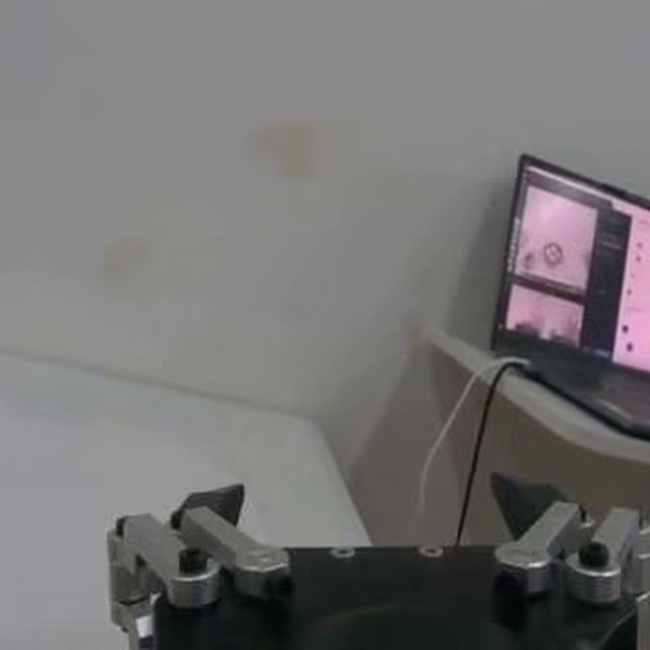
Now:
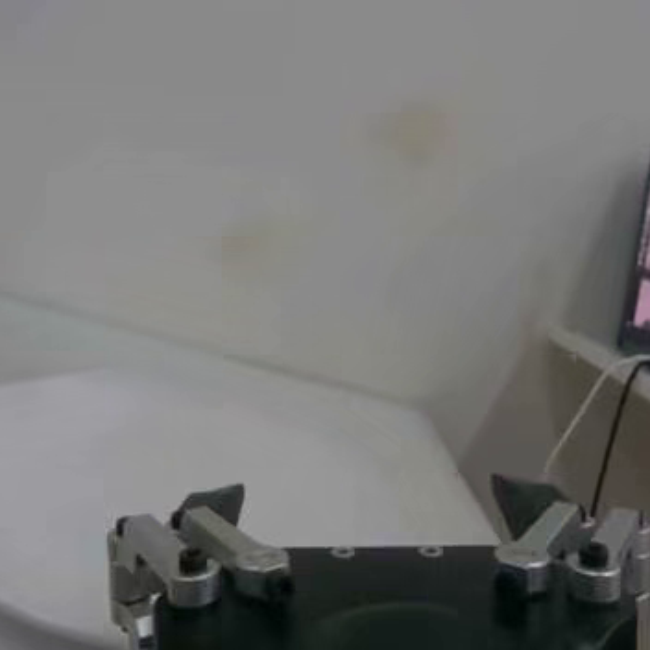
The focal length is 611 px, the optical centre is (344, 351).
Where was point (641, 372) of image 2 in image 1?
[506, 373]
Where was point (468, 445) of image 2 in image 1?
[359, 452]
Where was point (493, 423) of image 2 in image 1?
[384, 428]
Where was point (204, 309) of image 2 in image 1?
[83, 327]
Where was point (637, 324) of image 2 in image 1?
[510, 327]
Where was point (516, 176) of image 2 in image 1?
[392, 188]
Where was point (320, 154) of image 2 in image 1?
[196, 168]
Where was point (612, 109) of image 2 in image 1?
[480, 124]
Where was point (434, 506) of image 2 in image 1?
[309, 516]
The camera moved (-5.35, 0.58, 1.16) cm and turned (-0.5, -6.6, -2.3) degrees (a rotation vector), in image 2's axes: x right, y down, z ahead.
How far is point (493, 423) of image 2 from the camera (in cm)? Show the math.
Same point in image 1: (384, 428)
Lens distortion: small
With the camera's turn undone = (384, 428) rotated by (0.5, 6.6, 2.3) degrees = (452, 427)
Disparity in x = 452 − 493 = -41 px
Pixels from centre = 452 − 344 = 108 px
Depth = (focal length × move right − pixels from centre × move ahead) ÷ disparity = (611 × (-5.35) − 108 × 1.16) ÷ (-41) = (-3268.85 − 125.28) ÷ (-41) = -3394.13 ÷ (-41) = 82.8 cm
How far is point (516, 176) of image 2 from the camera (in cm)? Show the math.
Same point in image 1: (392, 188)
Lens distortion: small
With the camera's turn undone = (392, 188) rotated by (0.5, 6.6, 2.3) degrees = (471, 183)
Disparity in x = 471 − 516 = -45 px
Pixels from centre = 471 − 344 = 127 px
Depth = (focal length × move right − pixels from centre × move ahead) ÷ disparity = (611 × (-5.35) − 127 × 1.16) ÷ (-45) = (-3268.85 − 147.32) ÷ (-45) = -3416.17 ÷ (-45) = 75.9 cm
